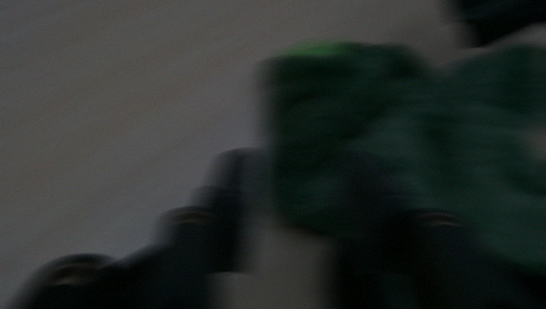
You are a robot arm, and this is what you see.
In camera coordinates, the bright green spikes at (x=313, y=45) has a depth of 7.0 in.
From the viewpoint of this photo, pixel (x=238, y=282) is 5.2 in away.
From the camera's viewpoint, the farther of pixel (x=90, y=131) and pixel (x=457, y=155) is pixel (x=90, y=131).
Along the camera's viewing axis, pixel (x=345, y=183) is 3.8 in out.
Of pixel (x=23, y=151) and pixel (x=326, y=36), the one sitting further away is pixel (x=326, y=36).
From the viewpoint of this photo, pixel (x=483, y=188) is 4.5 in away.
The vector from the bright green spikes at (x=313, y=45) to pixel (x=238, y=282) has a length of 5.7 in.
